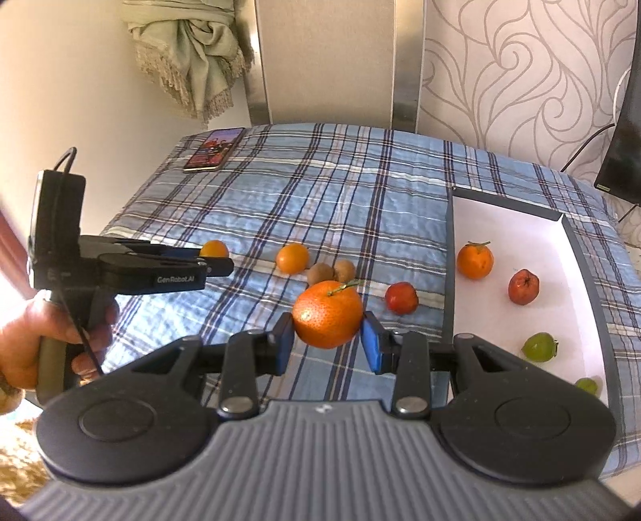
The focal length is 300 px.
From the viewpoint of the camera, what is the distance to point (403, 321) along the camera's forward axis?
258mm

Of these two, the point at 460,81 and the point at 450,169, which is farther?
the point at 460,81

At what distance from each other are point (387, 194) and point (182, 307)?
294 mm

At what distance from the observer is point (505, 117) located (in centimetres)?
51.7

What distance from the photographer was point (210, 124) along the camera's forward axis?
0.662 metres

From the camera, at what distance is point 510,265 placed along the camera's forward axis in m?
0.292

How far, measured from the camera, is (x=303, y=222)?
14.31 inches

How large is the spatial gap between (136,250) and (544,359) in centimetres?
38.0

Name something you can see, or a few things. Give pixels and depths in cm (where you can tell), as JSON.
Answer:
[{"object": "red fruit", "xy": [524, 287], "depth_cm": 23.5}, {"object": "grey box", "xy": [450, 257]}]

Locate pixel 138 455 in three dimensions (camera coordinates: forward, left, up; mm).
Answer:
(35, 33, -37)

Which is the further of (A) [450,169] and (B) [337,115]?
(B) [337,115]

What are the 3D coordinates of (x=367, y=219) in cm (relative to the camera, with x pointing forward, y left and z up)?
(36.0, -5.2, 3.5)

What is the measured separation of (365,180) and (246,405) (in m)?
0.398

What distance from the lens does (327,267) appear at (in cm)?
28.7

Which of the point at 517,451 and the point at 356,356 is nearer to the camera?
the point at 517,451

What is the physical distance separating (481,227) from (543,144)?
1.349ft

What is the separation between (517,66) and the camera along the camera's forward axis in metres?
0.429

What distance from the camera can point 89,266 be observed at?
14.7 centimetres
